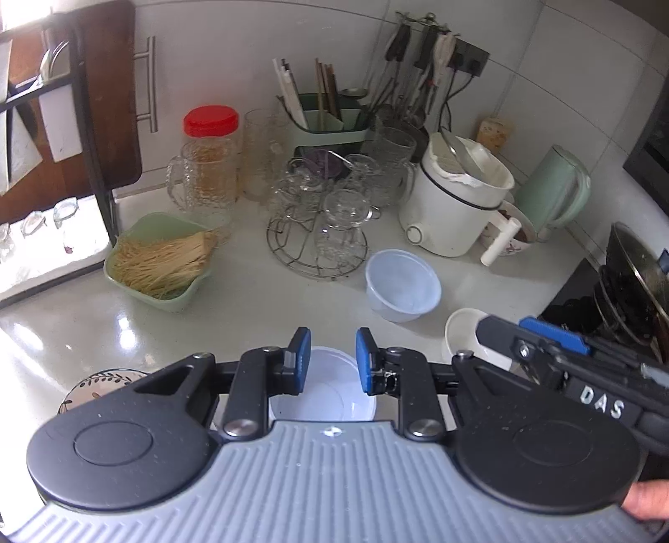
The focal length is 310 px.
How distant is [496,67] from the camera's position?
0.747m

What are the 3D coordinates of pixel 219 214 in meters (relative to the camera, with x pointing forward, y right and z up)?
(0.434, -0.167, 0.072)

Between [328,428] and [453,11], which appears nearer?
[328,428]

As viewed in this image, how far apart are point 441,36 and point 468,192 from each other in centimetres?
30.3

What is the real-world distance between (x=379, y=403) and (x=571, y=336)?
257 millimetres

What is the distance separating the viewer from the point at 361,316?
1.471 ft

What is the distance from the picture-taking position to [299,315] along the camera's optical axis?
1.396 ft

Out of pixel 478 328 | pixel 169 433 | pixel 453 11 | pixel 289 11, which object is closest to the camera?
pixel 169 433

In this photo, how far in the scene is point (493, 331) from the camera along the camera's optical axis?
0.165 metres

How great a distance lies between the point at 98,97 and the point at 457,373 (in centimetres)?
49.9

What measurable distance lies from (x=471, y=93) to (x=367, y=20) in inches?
18.44

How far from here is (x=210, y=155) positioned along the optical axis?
0.422m

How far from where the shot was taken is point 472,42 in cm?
63.4

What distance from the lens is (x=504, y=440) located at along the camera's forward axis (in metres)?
0.051

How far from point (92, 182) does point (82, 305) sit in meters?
0.179

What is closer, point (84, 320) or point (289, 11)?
point (84, 320)

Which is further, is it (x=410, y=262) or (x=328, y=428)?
(x=410, y=262)

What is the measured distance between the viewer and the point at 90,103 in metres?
0.292

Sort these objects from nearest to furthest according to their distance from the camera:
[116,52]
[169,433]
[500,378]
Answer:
[169,433] < [500,378] < [116,52]

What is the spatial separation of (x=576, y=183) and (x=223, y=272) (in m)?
0.789

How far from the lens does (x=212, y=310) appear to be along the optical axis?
39.9 cm

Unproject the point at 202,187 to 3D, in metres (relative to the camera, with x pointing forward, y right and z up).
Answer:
(0.404, -0.183, 0.105)

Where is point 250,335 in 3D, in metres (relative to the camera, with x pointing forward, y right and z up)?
(0.389, -0.108, -0.093)
